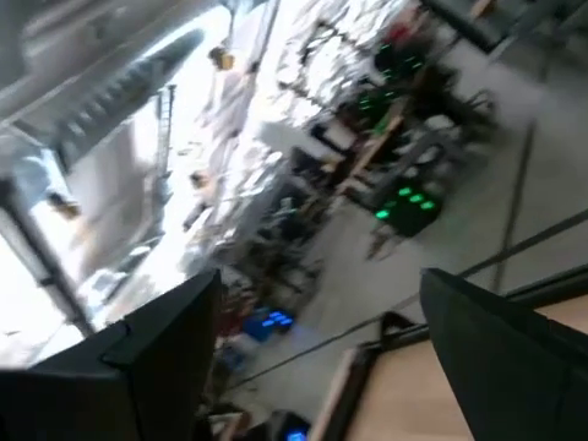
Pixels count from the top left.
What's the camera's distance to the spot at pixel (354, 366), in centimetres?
81.0
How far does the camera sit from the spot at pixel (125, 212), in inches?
178.4
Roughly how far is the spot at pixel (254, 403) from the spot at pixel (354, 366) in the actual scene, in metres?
4.883
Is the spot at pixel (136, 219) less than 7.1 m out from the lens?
Yes
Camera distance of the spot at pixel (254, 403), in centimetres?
517.8
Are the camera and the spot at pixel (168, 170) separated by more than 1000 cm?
No
